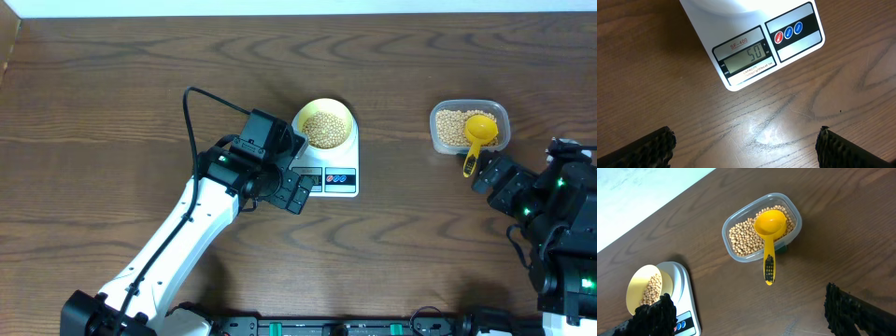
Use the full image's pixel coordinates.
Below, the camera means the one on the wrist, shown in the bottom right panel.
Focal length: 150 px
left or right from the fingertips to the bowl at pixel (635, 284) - left
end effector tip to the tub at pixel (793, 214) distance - 9.6 inches
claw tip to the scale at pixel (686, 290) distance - 13.0 inches
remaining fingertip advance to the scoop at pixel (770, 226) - 9.5 inches
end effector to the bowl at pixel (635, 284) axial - 9.6 inches
